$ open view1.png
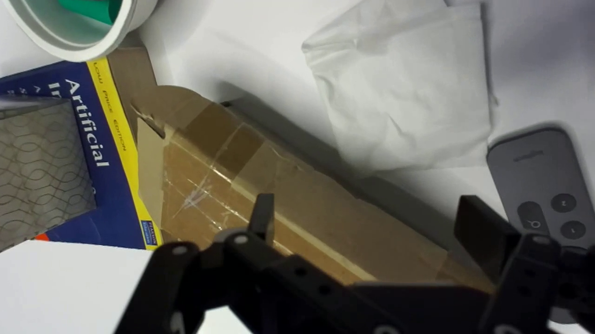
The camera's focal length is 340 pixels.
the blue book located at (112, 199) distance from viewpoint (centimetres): 33.2
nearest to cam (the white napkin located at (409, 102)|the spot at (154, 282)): spot at (154, 282)
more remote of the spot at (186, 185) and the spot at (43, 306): spot at (43, 306)
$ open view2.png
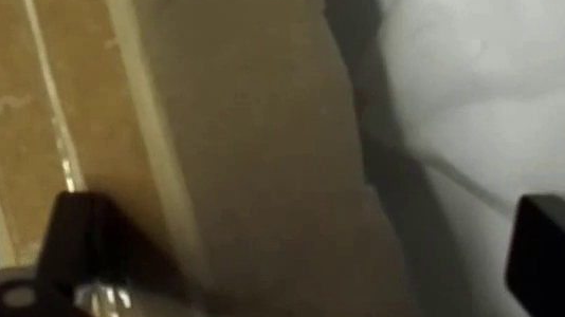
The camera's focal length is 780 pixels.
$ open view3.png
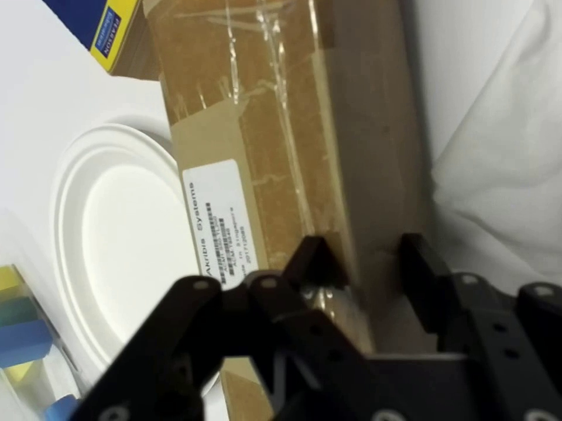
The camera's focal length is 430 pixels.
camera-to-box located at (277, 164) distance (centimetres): 16.5
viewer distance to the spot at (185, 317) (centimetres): 10.6
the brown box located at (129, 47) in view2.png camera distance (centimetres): 13.6
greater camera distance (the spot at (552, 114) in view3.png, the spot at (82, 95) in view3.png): spot at (82, 95) in view3.png
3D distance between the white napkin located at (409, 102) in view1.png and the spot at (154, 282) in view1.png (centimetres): 19.5
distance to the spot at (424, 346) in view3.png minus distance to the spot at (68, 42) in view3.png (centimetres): -17.6
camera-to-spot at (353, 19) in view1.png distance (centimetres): 22.6
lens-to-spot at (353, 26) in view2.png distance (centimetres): 19.0
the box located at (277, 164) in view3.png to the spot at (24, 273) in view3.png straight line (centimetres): 43.3
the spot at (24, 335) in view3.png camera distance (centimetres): 43.5
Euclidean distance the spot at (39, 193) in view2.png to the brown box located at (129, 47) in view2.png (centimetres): 4.3
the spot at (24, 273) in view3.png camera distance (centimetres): 47.9
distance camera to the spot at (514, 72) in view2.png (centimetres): 17.4
